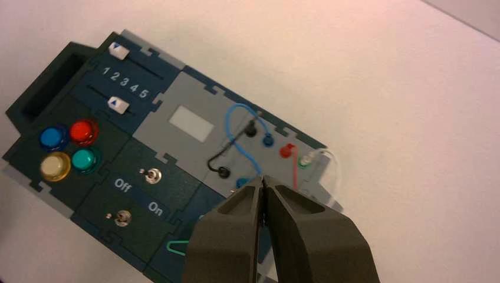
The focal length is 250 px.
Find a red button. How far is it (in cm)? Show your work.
Position in the image: (84, 130)
Endpoints: (84, 119), (84, 145)
Apparent size = 145 - 119 = 26 px
Physical size ~ 3.0 cm
Depth = focal length * physical size / apparent size = 250 * 3.0 / 26 = 28.8 cm
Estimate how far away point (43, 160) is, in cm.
27.9
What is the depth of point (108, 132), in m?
0.289
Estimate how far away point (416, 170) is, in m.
0.365
